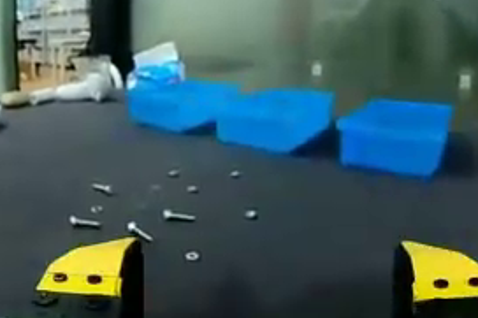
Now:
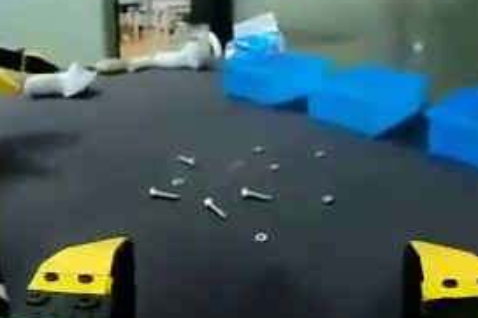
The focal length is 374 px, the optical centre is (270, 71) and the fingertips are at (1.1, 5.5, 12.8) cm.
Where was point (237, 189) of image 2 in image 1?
[159, 212]
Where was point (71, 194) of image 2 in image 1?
out of view
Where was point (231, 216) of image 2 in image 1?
[157, 239]
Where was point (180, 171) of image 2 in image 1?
[97, 199]
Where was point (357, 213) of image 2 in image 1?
[285, 224]
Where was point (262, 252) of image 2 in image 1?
[198, 269]
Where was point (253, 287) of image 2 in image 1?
[212, 300]
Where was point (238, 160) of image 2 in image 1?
[154, 185]
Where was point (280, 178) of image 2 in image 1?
[199, 199]
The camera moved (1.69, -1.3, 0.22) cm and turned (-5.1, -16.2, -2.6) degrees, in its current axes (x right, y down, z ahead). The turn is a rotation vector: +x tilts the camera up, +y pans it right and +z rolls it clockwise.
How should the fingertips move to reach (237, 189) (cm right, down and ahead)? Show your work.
In image 1: (159, 212)
Lens distortion: too large to triangulate
Depth ≈ 32.2 cm
Right of the camera ≈ -2.9 cm
Down from the camera ≈ 10.6 cm
Offset = (right, down, depth) - fingertips = (-2.9, 10.6, 32.2) - (1.1, 5.5, 12.8) = (-4.0, 5.1, 19.4) cm
Is that point where the fingertips would close? no
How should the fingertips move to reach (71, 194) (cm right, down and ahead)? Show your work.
In image 1: out of view, so can't triangulate
Depth ≈ 29.0 cm
Right of the camera ≈ -18.0 cm
Down from the camera ≈ 11.1 cm
Offset = (right, down, depth) - fingertips = (-18.0, 11.1, 29.0) - (1.1, 5.5, 12.8) = (-19.1, 5.6, 16.2) cm
Is that point where the fingertips would close? no
